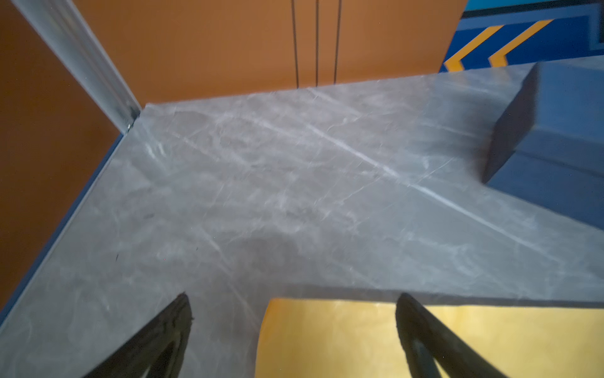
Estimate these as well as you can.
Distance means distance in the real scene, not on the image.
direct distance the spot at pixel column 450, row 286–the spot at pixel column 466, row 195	10.3 cm
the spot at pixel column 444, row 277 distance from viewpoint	18.4 cm
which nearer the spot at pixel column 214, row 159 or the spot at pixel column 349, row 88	the spot at pixel column 214, row 159
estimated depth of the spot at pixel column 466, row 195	23.1 cm
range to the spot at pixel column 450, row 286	17.9 cm
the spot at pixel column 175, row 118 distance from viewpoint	36.0 cm
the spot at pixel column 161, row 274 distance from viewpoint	20.5 cm
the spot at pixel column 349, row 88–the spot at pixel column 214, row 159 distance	25.7 cm
